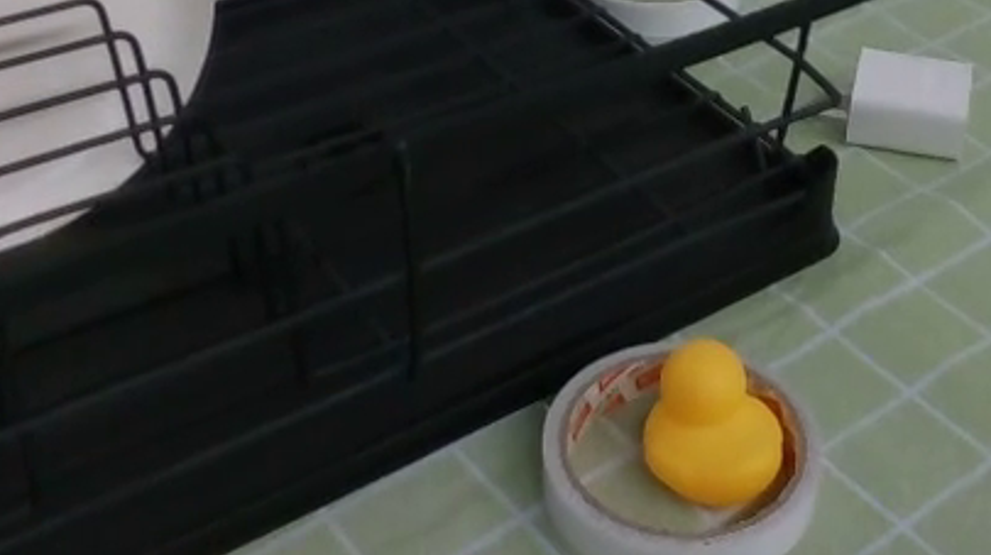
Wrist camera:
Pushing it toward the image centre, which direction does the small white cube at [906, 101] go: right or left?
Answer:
Left
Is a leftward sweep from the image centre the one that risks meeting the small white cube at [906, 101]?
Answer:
No
